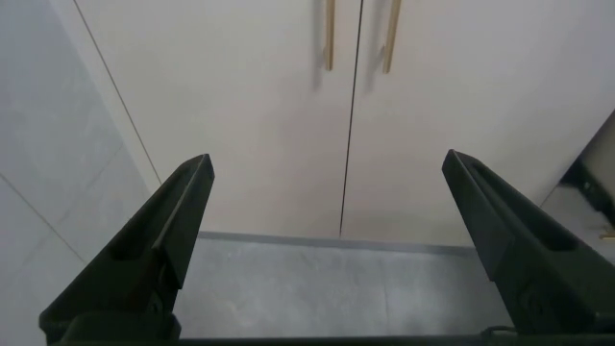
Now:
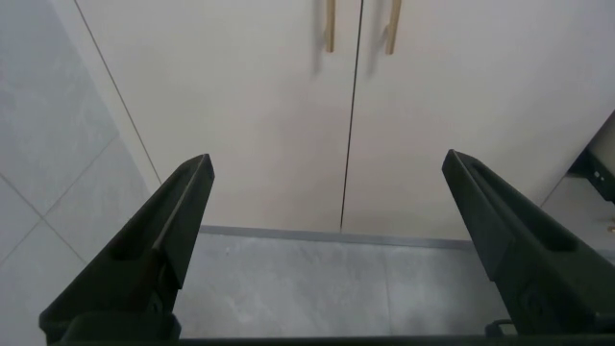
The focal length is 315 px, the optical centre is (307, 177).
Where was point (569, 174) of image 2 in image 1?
[561, 184]
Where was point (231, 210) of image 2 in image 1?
[232, 217]
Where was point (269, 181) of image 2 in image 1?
[270, 189]
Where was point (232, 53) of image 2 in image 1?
[234, 69]
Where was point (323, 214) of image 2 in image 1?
[322, 221]
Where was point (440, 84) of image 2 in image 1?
[436, 98]
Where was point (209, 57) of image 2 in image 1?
[213, 72]
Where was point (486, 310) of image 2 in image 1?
[481, 316]
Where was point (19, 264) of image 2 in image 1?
[30, 274]
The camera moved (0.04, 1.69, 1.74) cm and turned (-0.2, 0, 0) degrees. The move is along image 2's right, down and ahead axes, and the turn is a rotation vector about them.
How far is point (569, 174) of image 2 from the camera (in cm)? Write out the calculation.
Same point in image 1: (561, 184)
Lens distortion: small
With the camera's turn undone = (561, 184) rotated by (0.2, 0, 0) degrees = (561, 183)
Shift in y = 183 - 174 = 9 px, too small to triangulate
Depth ≈ 60.9 cm
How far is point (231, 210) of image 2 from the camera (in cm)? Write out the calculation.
Same point in image 1: (232, 217)
Lens distortion: small
With the camera's turn undone = (232, 217) rotated by (0.2, 0, 0) degrees = (232, 216)
Shift in y = 216 - 210 = 6 px, too small to triangulate
Depth ≈ 75.2 cm
